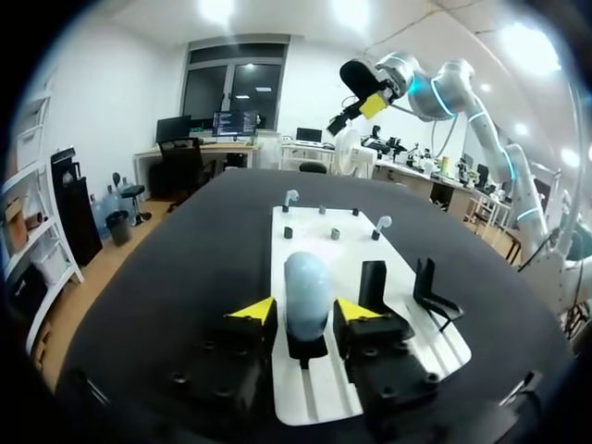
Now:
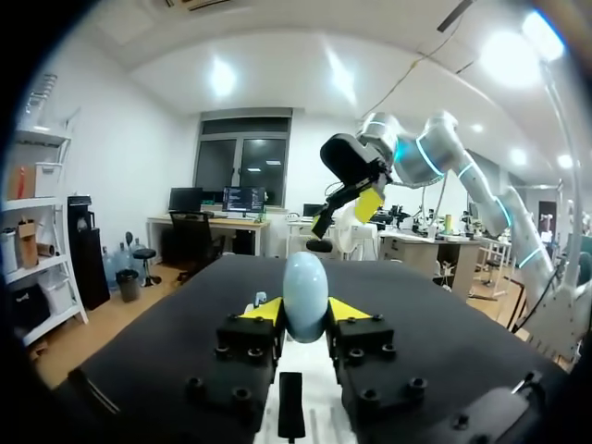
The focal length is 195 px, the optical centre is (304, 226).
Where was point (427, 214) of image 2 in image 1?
[423, 152]
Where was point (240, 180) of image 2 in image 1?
[231, 105]
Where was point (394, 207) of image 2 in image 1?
[392, 139]
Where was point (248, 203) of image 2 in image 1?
[239, 127]
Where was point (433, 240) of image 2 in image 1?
[429, 177]
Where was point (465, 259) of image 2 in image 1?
[457, 204]
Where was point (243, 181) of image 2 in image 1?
[234, 106]
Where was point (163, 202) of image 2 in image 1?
[149, 135]
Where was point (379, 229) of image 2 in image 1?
[377, 157]
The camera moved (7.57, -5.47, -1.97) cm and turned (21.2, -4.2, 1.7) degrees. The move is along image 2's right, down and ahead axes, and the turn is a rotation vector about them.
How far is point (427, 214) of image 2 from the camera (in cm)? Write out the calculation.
Same point in image 1: (423, 152)
Lens distortion: too large to triangulate
Depth by eye ~ 224.4 cm
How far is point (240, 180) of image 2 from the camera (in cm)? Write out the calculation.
Same point in image 1: (231, 105)
Lens distortion: too large to triangulate
Depth by eye ~ 282.5 cm
